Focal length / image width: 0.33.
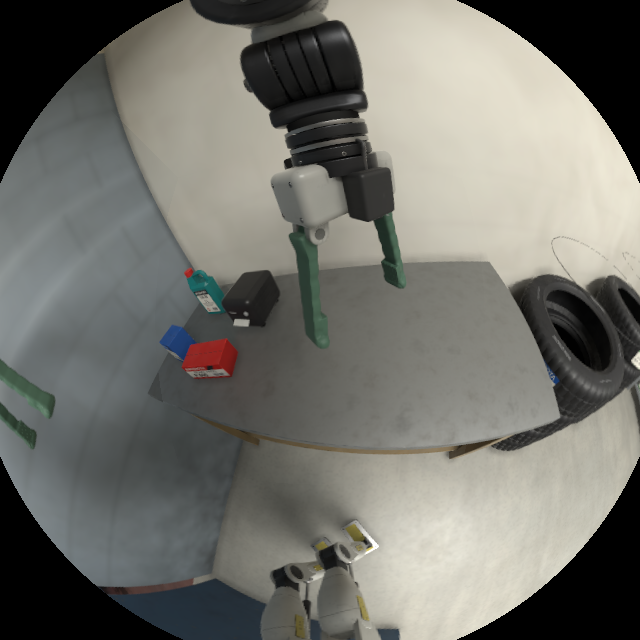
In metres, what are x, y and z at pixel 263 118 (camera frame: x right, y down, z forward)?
(-0.178, -0.635, 0.425)

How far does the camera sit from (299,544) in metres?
0.686

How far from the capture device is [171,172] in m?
0.560

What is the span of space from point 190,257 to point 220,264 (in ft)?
0.624

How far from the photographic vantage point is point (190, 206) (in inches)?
27.08

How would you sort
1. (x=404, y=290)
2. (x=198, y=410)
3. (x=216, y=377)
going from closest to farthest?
1. (x=198, y=410)
2. (x=216, y=377)
3. (x=404, y=290)

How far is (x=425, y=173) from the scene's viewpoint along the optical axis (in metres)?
0.492

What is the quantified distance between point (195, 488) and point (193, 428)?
375 millimetres

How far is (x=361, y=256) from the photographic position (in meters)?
0.782

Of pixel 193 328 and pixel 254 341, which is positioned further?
pixel 193 328

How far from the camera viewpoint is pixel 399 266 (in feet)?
0.771

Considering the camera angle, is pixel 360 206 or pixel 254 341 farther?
pixel 254 341

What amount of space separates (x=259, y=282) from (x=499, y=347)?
2.337 ft

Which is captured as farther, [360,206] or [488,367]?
[488,367]

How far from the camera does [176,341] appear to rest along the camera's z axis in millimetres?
592

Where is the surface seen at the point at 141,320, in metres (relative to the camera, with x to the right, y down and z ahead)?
(-0.752, 0.002, 0.658)

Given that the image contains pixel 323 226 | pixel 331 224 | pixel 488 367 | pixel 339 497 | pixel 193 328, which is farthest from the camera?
pixel 339 497

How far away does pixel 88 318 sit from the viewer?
41.6cm

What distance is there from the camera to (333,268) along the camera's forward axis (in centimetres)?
84.8

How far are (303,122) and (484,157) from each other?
72.6 centimetres

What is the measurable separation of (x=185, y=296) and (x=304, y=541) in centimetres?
149.9

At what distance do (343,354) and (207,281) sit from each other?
1.782 feet

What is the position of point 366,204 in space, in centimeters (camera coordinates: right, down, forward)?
(3.1, -7.6, 12.2)
